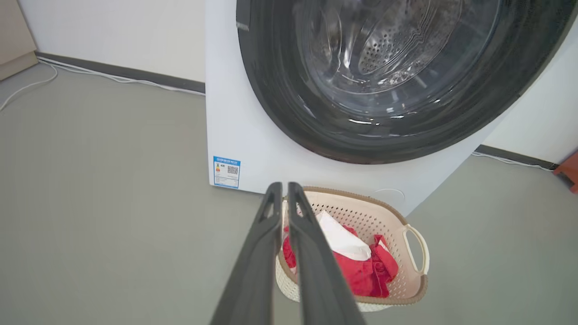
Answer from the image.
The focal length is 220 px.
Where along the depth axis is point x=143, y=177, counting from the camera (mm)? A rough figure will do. 628 mm
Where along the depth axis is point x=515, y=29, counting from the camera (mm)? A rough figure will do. 316 mm
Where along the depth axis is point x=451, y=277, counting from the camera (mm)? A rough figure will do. 582 mm
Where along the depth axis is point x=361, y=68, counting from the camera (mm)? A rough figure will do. 431 mm
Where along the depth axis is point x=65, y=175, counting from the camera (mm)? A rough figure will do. 580 mm
